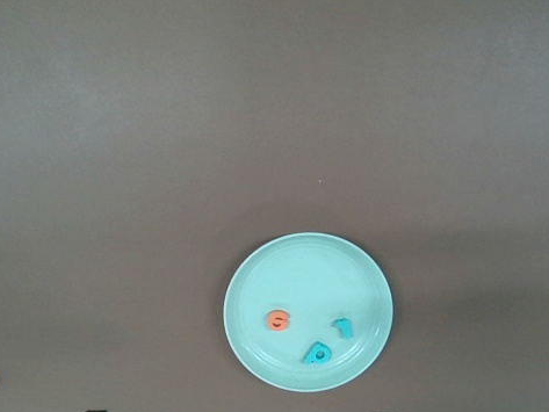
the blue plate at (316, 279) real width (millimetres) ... 198
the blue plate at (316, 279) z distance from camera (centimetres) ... 53.8
